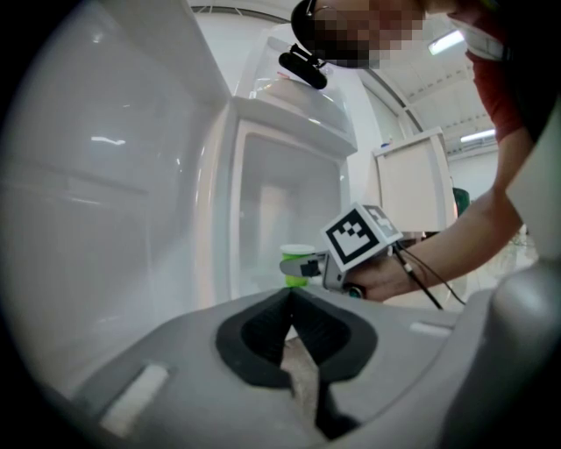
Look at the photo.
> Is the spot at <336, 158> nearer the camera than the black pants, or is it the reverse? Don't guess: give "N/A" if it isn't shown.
N/A
> How far is the spot at <341, 163> from where the picture was taken in cm? A rough figure will do.
30
> How far into the scene is the spot at <195, 220>, counting from the camera in cm? A rough figure will do.
13
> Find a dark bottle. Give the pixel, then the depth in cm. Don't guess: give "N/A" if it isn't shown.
N/A
> At what distance from the camera does the green cup appear in cm? A rough figure will do. Don't guess: give "N/A" if it isn't shown.
25
